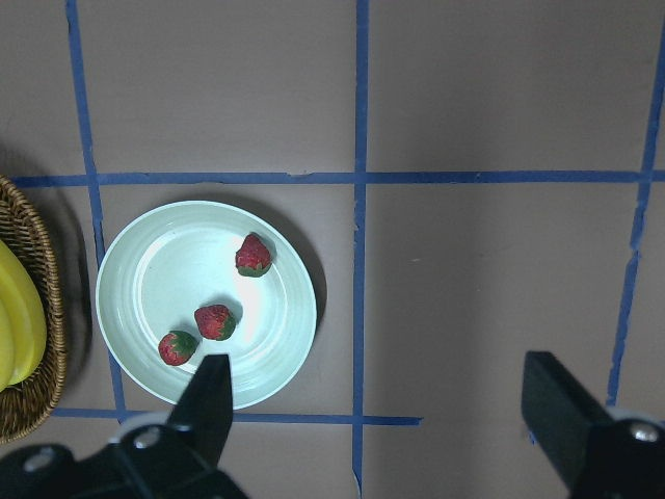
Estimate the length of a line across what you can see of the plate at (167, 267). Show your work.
True size: about 19.3 cm
Opposite edges: (95, 294), (315, 312)
Size in pixels = sqrt((315 - 95)^2 + (312 - 294)^2) = 221 px
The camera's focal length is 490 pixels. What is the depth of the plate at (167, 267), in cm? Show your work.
Distance = focal length * true size / size in pixels = 490 * 19.3 / 221 = 42.8 cm
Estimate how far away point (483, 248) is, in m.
0.42
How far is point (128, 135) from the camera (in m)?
0.42
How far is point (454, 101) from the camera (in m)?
0.40
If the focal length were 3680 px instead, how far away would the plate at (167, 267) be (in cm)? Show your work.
Distance = focal length * true size / size in pixels = 3680 * 19.3 / 221 = 321.4 cm
